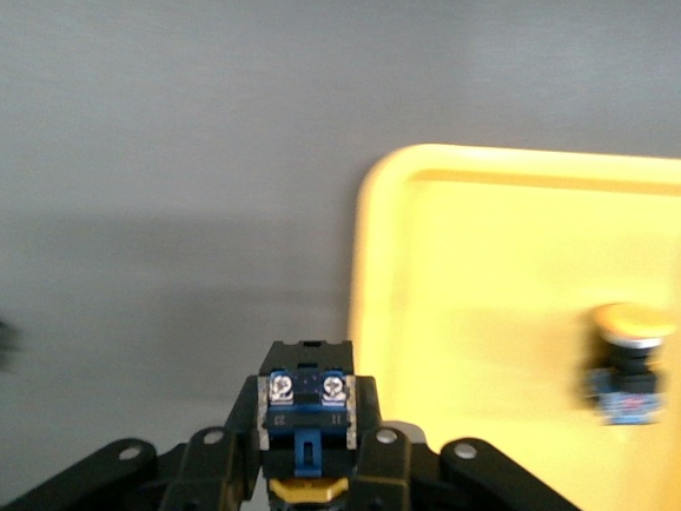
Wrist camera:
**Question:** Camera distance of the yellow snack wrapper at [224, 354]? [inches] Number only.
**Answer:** not in the image

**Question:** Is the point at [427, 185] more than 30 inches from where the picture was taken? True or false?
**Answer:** false

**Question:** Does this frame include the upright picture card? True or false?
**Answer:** false

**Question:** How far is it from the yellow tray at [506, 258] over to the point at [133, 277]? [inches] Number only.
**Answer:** 10.3

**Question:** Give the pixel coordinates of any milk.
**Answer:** not in frame

